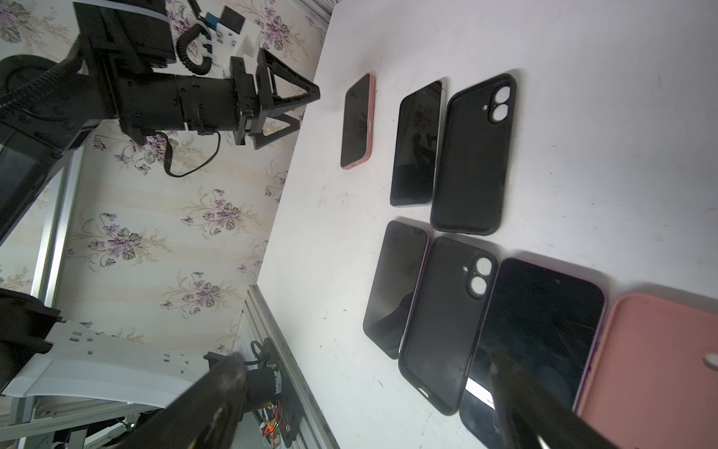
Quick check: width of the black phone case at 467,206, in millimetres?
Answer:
74 millimetres.
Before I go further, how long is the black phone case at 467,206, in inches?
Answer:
6.1 inches.
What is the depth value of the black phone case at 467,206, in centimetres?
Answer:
26.0 centimetres.
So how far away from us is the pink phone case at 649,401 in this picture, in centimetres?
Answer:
15.2 centimetres.
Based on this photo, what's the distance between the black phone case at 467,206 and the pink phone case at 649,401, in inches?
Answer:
6.8 inches.
